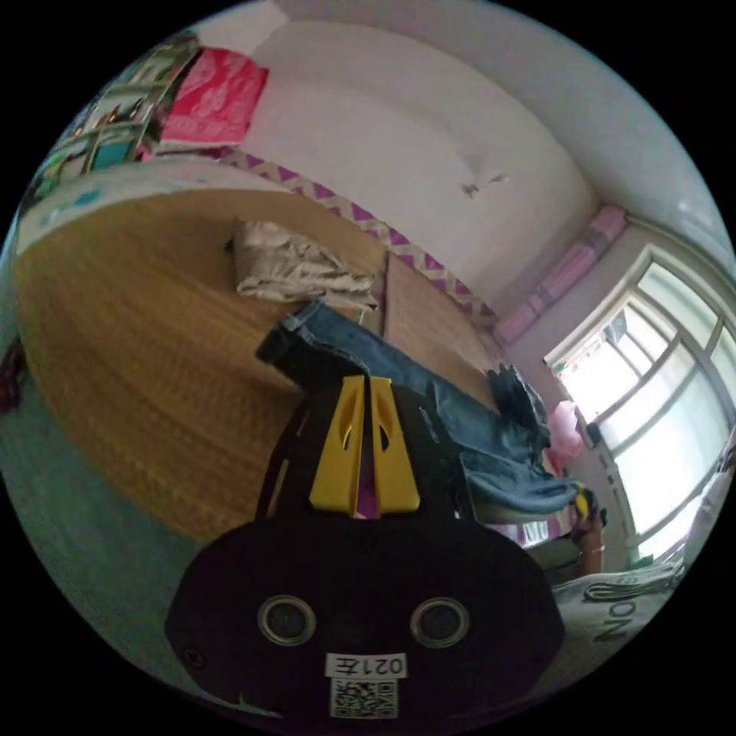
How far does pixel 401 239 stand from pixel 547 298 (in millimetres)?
1603

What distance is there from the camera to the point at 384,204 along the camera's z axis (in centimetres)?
156.8

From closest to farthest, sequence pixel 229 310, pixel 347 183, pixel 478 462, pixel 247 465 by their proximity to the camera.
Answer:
pixel 247 465 → pixel 229 310 → pixel 478 462 → pixel 347 183

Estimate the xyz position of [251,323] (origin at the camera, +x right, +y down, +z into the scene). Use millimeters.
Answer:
(-220, -94, 349)

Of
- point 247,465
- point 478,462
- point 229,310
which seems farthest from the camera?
point 478,462

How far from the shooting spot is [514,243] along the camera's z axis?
5.444 feet

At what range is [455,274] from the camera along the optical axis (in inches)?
76.12

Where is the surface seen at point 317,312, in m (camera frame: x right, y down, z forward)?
(-0.122, -0.139, 0.461)

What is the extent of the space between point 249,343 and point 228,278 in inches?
7.56

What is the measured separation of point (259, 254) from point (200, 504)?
445 millimetres

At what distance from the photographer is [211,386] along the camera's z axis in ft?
0.81

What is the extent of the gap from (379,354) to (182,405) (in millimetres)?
407

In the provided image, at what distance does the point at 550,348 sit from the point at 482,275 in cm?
98.7

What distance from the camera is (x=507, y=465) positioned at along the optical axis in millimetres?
551

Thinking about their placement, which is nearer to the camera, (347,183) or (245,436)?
(245,436)

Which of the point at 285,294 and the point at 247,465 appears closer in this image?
the point at 247,465

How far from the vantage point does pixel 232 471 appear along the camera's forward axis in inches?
8.15

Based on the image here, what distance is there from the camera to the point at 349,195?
152.6 centimetres

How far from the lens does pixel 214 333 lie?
0.29 metres

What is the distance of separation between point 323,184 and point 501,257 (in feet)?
6.05

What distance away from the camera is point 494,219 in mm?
1546

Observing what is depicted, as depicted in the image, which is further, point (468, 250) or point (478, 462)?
point (468, 250)

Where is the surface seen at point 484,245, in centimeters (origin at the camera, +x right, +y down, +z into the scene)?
(108.7, -125.8, 172.5)
